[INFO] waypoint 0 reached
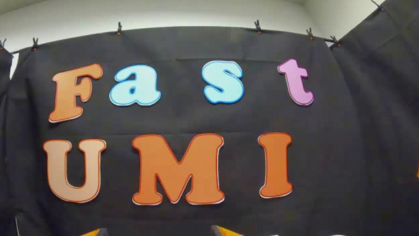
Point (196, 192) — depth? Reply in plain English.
Point (196, 192) sits 78.5 centimetres from the camera.

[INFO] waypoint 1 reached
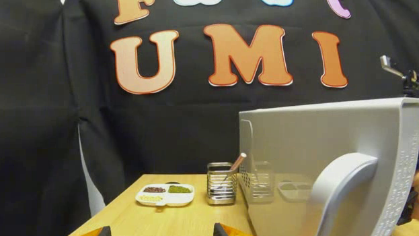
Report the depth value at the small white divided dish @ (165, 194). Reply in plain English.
The camera depth at the small white divided dish @ (165, 194) is 55.6 centimetres.

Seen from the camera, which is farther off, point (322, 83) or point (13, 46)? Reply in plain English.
Looking at point (322, 83) and point (13, 46), the one further back is point (322, 83).

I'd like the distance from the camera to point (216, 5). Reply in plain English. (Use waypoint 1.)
The depth of point (216, 5) is 89.5 centimetres.

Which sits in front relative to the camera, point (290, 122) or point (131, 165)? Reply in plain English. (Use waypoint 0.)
The nearer to the camera, of point (290, 122) and point (131, 165), is point (131, 165).

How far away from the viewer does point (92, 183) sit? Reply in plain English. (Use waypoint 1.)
Measured from the camera, point (92, 183) is 91.9 centimetres away.

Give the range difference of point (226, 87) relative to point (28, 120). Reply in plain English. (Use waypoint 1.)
Relative to the camera, point (226, 87) is deeper than point (28, 120) by 34.7 centimetres.

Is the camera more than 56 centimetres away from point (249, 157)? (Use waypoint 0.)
yes

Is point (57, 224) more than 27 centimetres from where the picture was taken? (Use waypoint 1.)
yes

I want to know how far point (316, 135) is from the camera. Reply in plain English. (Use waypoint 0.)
Looking through the camera, point (316, 135) is about 86.5 centimetres away.

